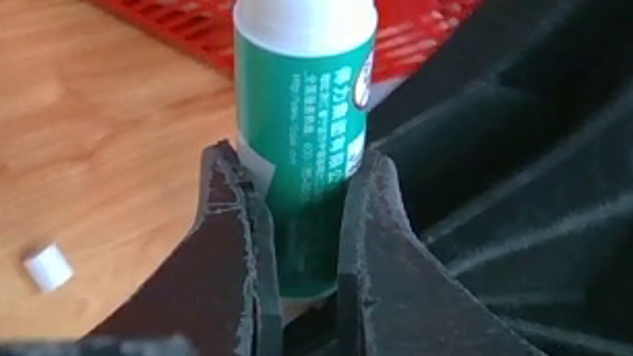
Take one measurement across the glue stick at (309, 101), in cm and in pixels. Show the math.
Physical size ≈ 1.8 cm
Endpoints: (236, 101), (367, 101)
Apparent size = 367 − 236 = 131 px
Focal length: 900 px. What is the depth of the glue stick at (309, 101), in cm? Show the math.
Distance = focal length × physical size / apparent size = 900 × 1.8 / 131 = 12.4 cm
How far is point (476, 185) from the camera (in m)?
0.184
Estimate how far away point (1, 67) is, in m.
0.531
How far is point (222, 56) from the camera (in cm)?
68.1
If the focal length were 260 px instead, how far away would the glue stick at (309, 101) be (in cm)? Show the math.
Distance = focal length × physical size / apparent size = 260 × 1.8 / 131 = 3.6 cm
